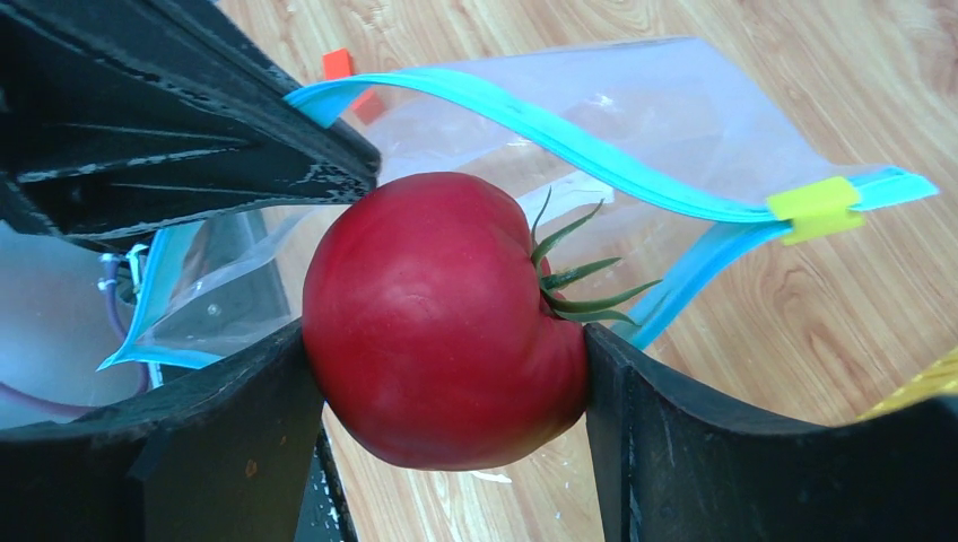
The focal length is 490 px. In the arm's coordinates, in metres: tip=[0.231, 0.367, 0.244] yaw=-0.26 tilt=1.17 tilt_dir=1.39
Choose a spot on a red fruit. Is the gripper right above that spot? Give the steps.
Red fruit: pixel (447, 355)
Spot straight below the gripper: (454, 326)
Gap right in the image ≈ 0.009 m
Gap up in the image ≈ -0.013 m
Image right, in the arm's axes = (cos(yaw), sin(yaw)) = (cos(-0.26), sin(-0.26)) = (0.966, -0.257)
Image up, in the arm's axes = (-sin(yaw), cos(yaw)) = (0.257, 0.966)
Move = gap right × image right + gap up × image up = 0.009 × (0.966, -0.257) + (-0.013) × (0.257, 0.966) = (0.005, -0.015) m
New position = tip + move = (0.231, 0.367) + (0.005, -0.015) = (0.236, 0.352) m
Length of the move = √(0.005² + (-0.015)²) = 0.016 m
Lined up (within 0.02 m)? 0.016 < 0.02, so yes
